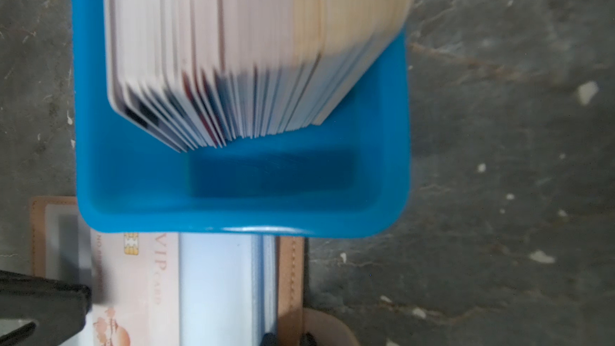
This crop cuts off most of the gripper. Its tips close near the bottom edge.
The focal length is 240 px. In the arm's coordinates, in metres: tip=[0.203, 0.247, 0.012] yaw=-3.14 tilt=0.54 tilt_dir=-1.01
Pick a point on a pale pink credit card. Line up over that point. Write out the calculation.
Pale pink credit card: pixel (135, 263)
Going straight down, the gripper lands at: (292, 344)
Error right in the image ≈ -0.078 m
Error up in the image ≈ 0.025 m
Image right, in the arm's axes = (cos(yaw), sin(yaw)) = (cos(-3.14), sin(-3.14)) = (-1.000, -0.002)
Image up, in the arm's axes = (-sin(yaw), cos(yaw)) = (0.002, -1.000)
Move = error right × image right + error up × image up = -0.078 × (-1.000, -0.002) + 0.025 × (0.002, -1.000) = (0.078, -0.025) m
Goal = tip + move = (0.203, 0.247) + (0.078, -0.025) = (0.281, 0.222) m
Distance to move = √(0.078² + (-0.025)²) = 0.082 m
Lined up before the move (within 0.02 m)? 0.082 ≥ 0.02, so no
